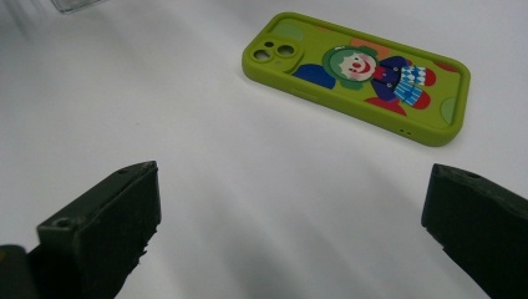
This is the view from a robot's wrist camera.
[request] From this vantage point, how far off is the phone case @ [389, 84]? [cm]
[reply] 18.2
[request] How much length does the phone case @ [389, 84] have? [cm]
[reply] 15.0
